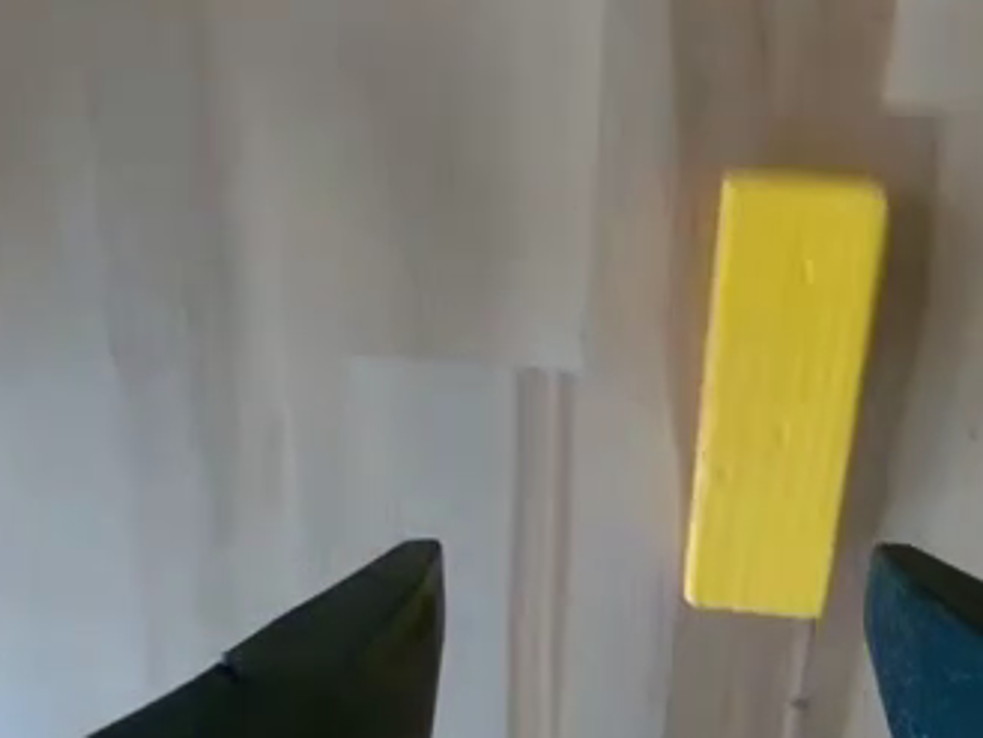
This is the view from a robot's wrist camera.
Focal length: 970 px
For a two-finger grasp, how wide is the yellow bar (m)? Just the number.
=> 0.025
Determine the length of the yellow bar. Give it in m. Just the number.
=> 0.073
